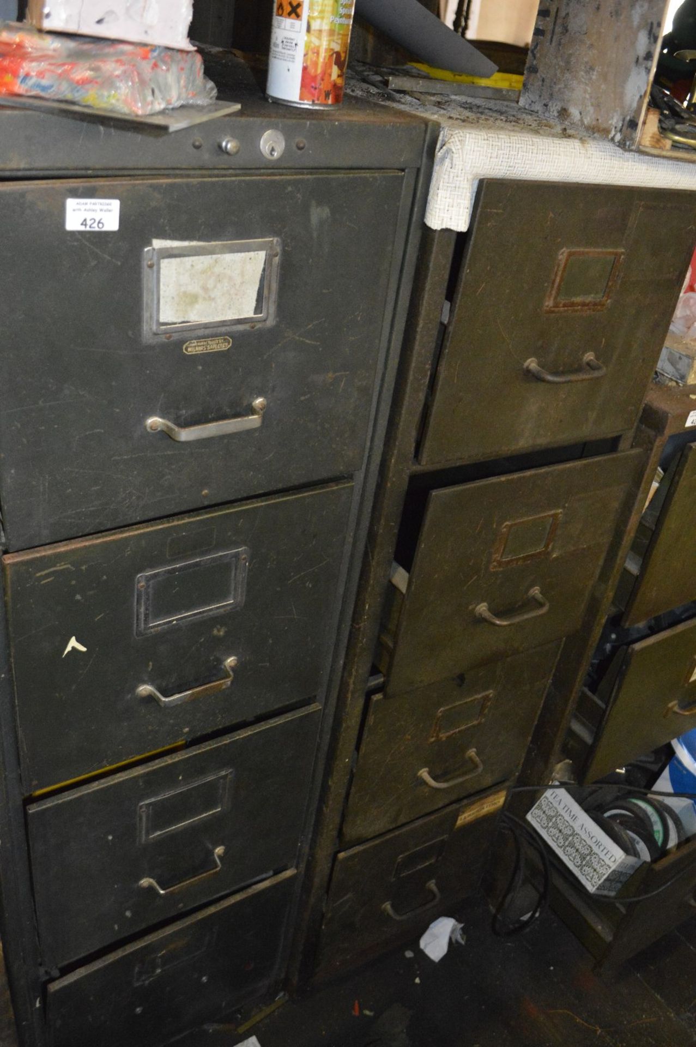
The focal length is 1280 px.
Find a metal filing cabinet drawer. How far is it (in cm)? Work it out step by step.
Location: (168, 836)
Opposite edges: (38, 907), (312, 756)
Apparent size = sqrt((312 - 38)^2 + (907 - 756)^2) = 313 px
Physical size ≈ 38.5 cm
Depth = focal length * physical size / apparent size = 1280 * 38.5 / 313 = 157.4 cm
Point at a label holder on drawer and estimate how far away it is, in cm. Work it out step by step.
Location: (210, 285)
Opposite edges: (144, 295), (277, 275)
Apparent size = sqrt((277 - 144)^2 + (295 - 275)^2) = 134 px
Physical size ≈ 13.2 cm
Depth = focal length * physical size / apparent size = 1280 * 13.2 / 134 = 126.1 cm
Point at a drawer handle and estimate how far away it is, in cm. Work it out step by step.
Location: (210, 425)
Opposite edges: (147, 432), (262, 417)
Apparent size = sqrt((262 - 147)^2 + (432 - 417)^2) = 116 px
Physical size ≈ 11.8 cm
Depth = focal length * physical size / apparent size = 1280 * 11.8 / 116 = 130.2 cm
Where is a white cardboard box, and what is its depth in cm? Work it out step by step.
Location: (581, 843)
Opposite edges: (539, 800), (623, 885)
Apparent size = sqrt((623 - 539)^2 + (885 - 800)^2) = 120 px
Physical size ≈ 18.8 cm
Depth = focal length * physical size / apparent size = 1280 * 18.8 / 120 = 200.5 cm
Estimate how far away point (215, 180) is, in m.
1.208
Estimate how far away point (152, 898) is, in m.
1.614
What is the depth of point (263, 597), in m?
1.465
